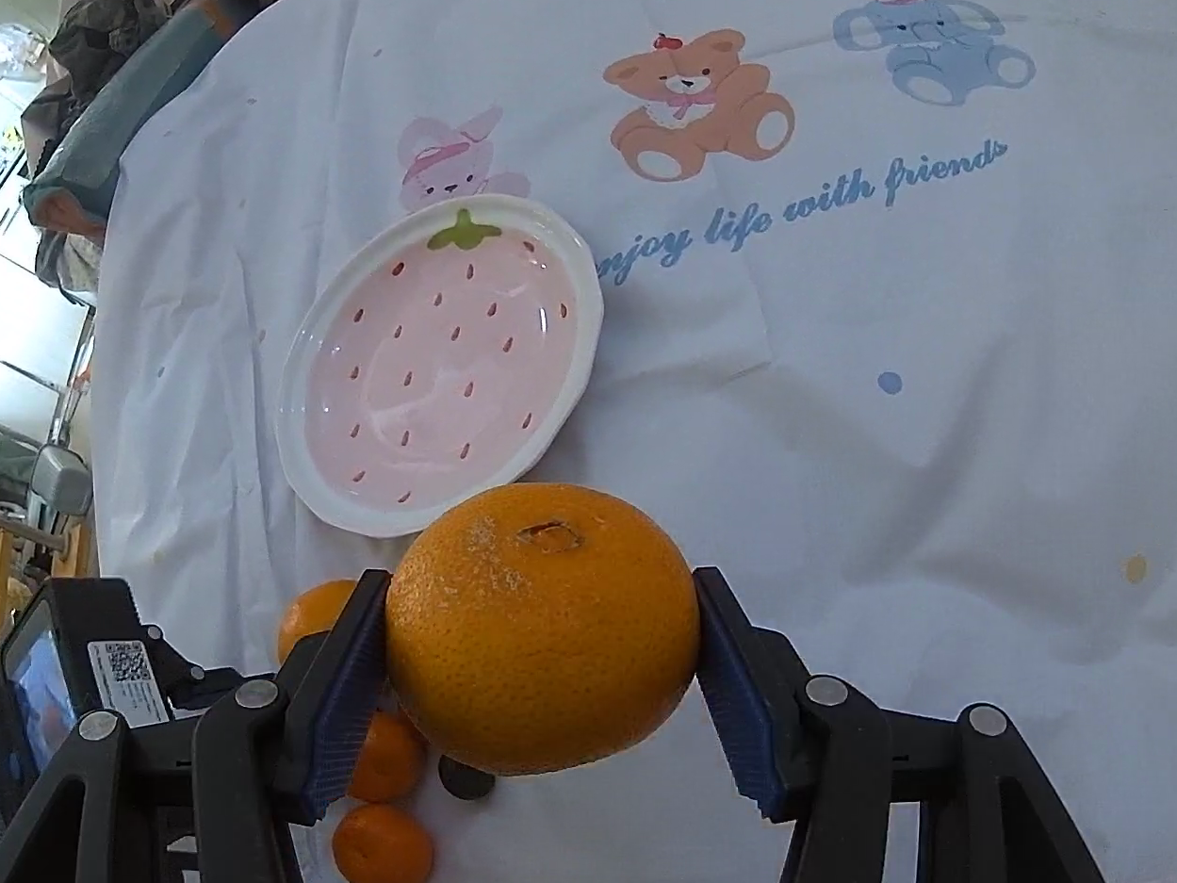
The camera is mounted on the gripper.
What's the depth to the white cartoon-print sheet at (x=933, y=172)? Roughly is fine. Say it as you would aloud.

Two hundred eleven millimetres

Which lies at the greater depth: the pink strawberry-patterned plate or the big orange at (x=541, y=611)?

The pink strawberry-patterned plate

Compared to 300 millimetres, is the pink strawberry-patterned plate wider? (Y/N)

N

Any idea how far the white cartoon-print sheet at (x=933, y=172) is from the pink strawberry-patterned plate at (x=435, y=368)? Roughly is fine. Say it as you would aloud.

Two hundred eighty-three millimetres

